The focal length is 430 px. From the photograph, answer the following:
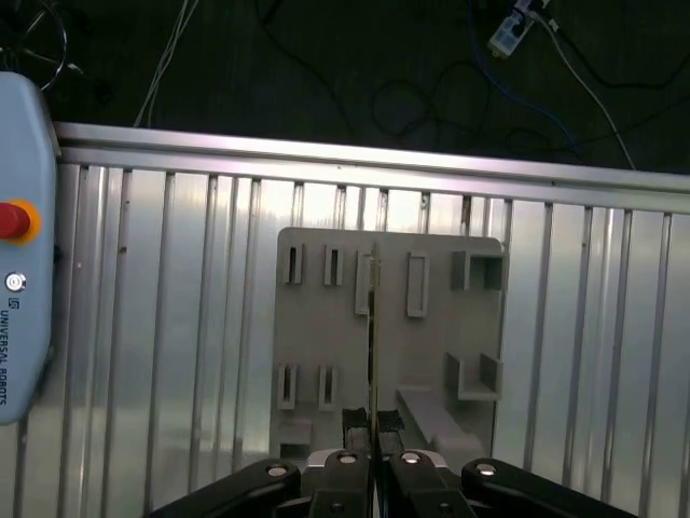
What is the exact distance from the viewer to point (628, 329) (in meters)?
0.408

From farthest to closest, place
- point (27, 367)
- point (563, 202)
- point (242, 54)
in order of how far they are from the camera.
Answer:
point (242, 54), point (563, 202), point (27, 367)

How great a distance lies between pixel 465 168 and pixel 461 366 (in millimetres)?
181

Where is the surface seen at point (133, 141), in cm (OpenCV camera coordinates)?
(-19.4, -11.2, 38.8)

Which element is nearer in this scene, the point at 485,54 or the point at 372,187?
the point at 372,187

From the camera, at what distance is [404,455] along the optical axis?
11.6cm

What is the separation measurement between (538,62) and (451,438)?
4.267ft

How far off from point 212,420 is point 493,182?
0.344 metres

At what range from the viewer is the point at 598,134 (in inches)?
49.08

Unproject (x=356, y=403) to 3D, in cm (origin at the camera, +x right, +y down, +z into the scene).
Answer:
(1.1, 12.7, 38.9)

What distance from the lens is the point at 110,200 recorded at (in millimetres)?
390

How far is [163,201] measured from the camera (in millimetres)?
392

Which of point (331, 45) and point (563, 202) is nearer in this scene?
point (563, 202)

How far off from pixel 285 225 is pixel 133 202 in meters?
0.142

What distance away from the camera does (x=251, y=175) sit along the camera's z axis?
0.395m

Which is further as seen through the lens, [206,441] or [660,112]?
[660,112]

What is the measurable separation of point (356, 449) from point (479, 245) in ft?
0.994

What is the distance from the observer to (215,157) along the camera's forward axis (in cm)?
39.4

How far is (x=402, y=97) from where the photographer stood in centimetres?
121.8

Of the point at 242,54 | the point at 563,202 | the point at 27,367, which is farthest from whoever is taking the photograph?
the point at 242,54

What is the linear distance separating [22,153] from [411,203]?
333 mm

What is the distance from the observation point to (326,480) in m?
0.100

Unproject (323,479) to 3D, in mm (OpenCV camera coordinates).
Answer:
(-5, 51, 101)
